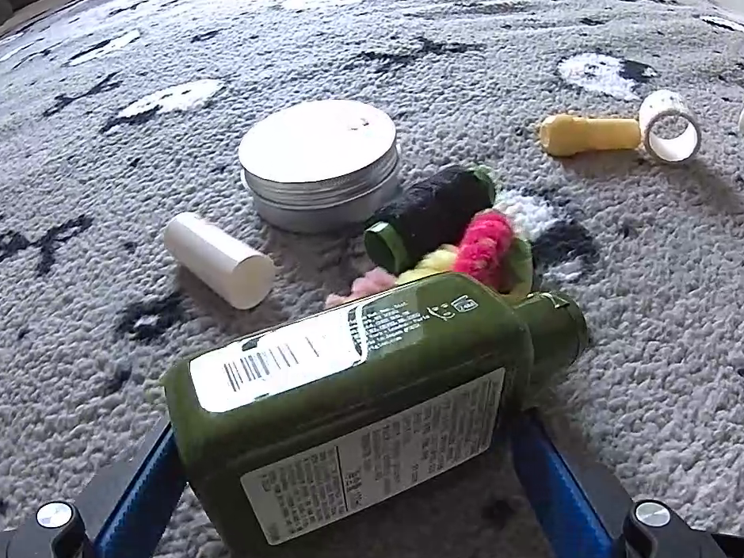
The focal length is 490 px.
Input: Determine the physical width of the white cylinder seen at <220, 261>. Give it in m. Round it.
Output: 0.02 m
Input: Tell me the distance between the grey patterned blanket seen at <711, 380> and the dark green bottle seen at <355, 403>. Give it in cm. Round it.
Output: 12 cm
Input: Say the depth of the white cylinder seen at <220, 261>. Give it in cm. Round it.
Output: 16 cm
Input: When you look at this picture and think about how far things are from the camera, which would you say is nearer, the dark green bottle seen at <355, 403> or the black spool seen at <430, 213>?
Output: the dark green bottle
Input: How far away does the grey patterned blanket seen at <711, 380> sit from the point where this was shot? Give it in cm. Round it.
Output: 13 cm
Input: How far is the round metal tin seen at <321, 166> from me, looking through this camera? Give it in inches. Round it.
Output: 7 in
